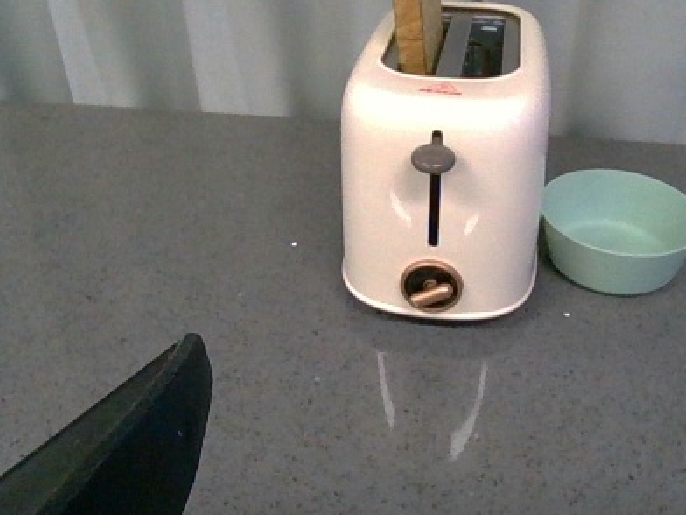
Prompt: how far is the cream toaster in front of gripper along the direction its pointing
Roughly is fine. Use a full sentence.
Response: Depth-wise, along the approach, the cream toaster lies in front of the fingers by 26 centimeters.

